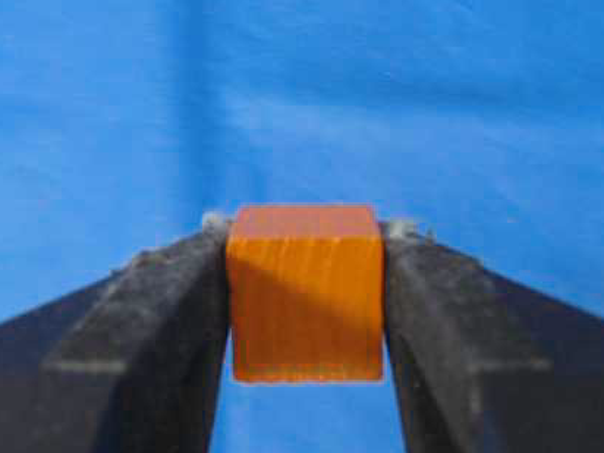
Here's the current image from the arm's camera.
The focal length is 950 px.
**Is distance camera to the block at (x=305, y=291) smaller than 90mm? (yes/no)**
No

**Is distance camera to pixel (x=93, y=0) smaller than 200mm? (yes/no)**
No

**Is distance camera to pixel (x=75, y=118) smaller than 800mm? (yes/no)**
Yes

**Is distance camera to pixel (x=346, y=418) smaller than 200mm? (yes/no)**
No

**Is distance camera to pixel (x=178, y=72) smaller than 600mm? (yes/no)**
Yes

